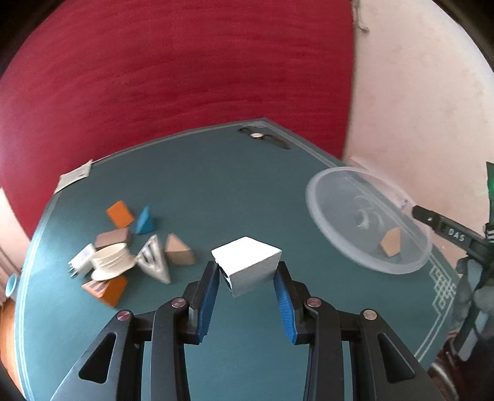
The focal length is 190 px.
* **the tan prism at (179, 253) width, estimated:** 4.0 cm
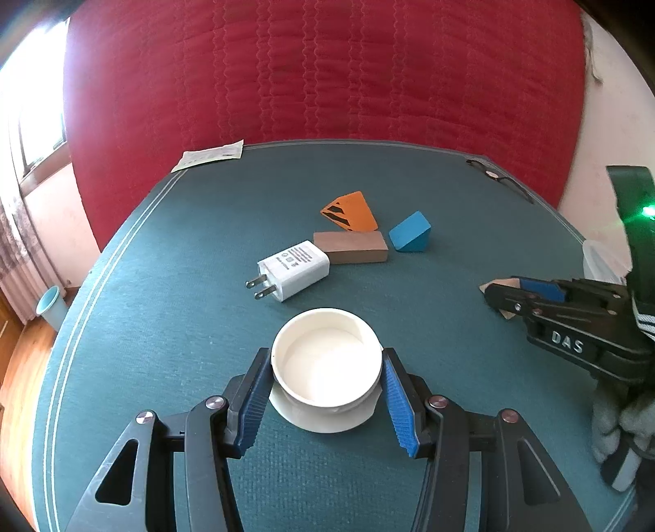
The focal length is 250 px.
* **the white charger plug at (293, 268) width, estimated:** 3.2 cm
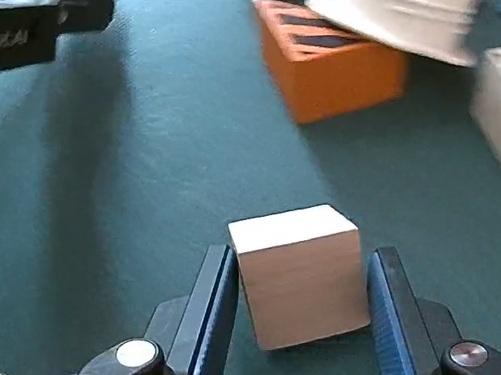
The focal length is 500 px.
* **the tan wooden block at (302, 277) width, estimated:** 3.0 cm
